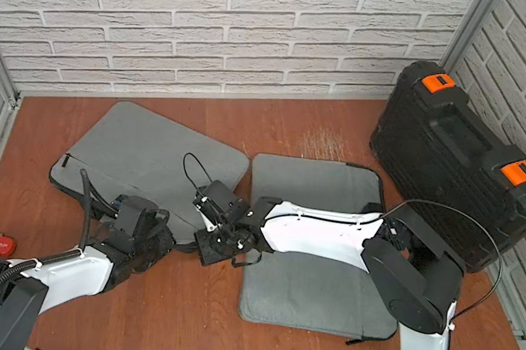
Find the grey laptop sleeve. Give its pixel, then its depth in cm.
(336, 298), 84.6 cm
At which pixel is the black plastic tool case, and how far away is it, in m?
(433, 147), 0.877 m
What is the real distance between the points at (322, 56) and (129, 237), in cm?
74.6
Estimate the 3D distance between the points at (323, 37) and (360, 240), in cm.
72.7
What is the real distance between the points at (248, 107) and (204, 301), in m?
0.551
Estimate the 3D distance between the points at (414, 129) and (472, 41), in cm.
36.8
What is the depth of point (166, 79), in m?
1.236
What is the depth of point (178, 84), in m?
1.242
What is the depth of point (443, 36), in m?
1.120
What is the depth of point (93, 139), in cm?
110.7
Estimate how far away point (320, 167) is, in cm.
105.4
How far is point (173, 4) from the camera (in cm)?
105.5
